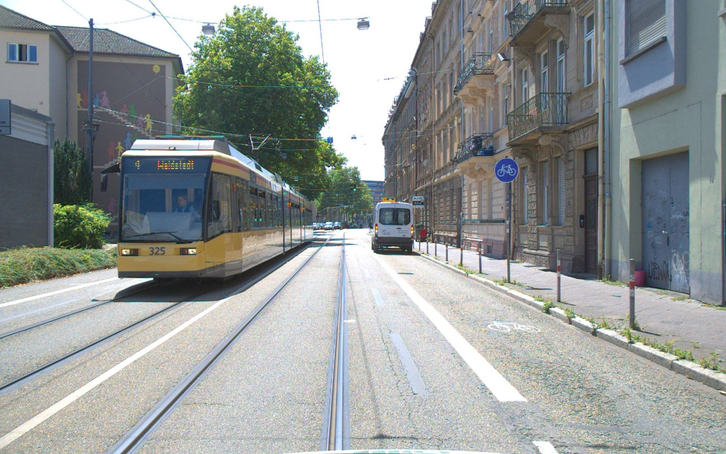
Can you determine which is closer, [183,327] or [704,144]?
[183,327]

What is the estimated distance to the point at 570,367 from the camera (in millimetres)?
6702

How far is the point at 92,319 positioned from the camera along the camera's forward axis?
983 centimetres

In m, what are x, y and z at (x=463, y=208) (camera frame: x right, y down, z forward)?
(5.25, -0.79, 33.84)

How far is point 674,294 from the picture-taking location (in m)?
12.3

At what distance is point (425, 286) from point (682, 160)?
20.6 ft

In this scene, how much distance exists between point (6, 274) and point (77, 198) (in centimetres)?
1939

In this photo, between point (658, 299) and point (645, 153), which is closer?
point (658, 299)

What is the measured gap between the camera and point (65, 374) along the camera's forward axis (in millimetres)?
6184

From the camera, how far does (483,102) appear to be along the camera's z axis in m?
28.6

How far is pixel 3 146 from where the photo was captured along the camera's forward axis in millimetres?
24028

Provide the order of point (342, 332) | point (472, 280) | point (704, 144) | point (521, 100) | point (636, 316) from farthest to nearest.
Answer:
point (521, 100) > point (472, 280) > point (704, 144) > point (636, 316) > point (342, 332)

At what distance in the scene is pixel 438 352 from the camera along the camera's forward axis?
7.34 meters

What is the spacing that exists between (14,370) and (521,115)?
16.7 metres

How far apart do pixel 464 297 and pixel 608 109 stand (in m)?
6.09

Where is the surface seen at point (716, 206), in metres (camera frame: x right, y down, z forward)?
(6.22, -0.30, 10.94)

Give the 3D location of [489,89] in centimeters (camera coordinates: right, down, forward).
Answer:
(530, -563, 2689)

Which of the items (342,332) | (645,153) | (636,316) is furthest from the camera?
(645,153)

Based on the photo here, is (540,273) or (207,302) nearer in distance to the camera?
(207,302)

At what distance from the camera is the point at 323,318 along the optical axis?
9.95 m

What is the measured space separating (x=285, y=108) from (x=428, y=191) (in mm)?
12600

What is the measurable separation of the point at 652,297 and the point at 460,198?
24.1 m

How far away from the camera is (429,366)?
21.5 feet
